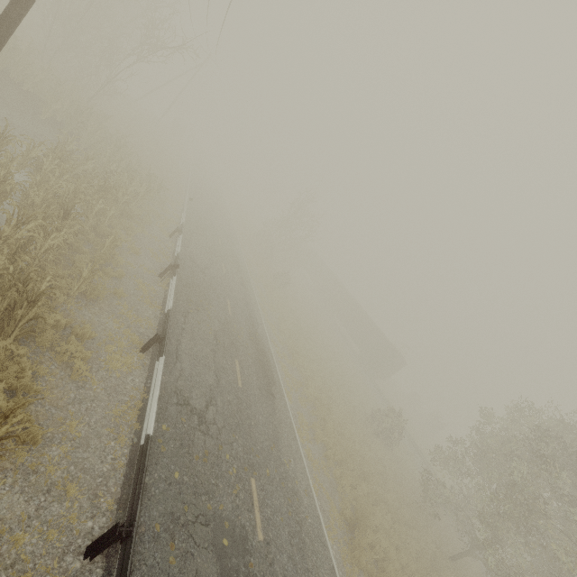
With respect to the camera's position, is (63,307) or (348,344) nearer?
(63,307)

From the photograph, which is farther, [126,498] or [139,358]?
[139,358]

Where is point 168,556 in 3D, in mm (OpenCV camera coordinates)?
(-2337, 5208, 5602)

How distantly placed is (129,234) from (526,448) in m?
20.6

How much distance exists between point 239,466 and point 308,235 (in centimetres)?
3188

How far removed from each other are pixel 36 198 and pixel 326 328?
32839 mm

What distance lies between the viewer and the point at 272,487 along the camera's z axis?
9.18 meters

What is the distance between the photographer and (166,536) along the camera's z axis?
582 centimetres

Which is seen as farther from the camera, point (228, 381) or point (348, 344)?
point (348, 344)

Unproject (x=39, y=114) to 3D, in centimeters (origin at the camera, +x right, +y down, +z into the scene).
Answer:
(-1320, -919, 1527)

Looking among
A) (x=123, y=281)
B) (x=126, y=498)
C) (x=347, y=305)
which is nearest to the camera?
(x=126, y=498)

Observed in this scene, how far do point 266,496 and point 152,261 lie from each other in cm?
1077

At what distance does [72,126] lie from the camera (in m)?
17.7

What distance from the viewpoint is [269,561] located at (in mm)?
7227

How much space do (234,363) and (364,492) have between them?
944cm

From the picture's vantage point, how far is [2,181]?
803cm

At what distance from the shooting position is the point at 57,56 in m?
21.1

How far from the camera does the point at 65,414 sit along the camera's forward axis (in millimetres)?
6098

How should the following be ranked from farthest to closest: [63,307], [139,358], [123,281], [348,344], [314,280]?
1. [314,280]
2. [348,344]
3. [123,281]
4. [139,358]
5. [63,307]

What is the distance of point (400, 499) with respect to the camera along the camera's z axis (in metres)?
17.1
